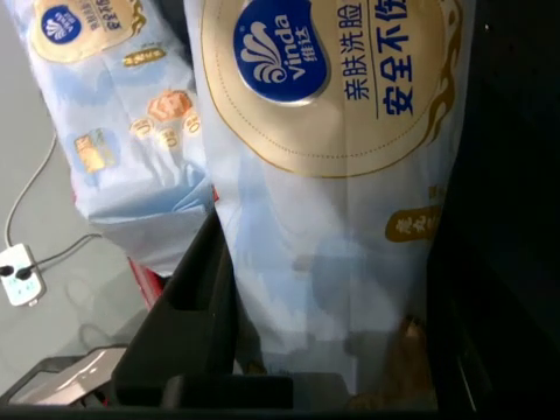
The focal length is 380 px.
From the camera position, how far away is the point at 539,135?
0.907 ft

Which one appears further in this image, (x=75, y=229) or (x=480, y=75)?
(x=75, y=229)

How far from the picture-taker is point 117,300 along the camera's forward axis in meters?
1.132

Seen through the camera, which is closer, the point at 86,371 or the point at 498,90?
the point at 498,90

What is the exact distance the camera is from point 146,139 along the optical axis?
0.550ft

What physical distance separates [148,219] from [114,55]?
0.292 feet

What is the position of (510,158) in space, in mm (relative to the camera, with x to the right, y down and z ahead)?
(173, -39, 282)

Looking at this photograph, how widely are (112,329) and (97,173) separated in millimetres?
1073

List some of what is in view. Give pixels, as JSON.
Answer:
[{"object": "pack", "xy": [328, 175]}]

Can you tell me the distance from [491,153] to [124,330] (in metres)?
1.078

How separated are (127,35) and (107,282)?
1093mm

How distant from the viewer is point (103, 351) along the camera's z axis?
919 mm

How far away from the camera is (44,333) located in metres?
1.087

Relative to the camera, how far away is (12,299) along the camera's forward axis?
1.120 meters

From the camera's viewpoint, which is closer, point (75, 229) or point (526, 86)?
point (526, 86)

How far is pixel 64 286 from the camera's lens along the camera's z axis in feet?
3.746

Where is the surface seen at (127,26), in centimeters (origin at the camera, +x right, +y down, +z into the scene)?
(-7.8, -9.4, 19.8)

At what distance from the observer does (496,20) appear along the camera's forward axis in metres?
0.283
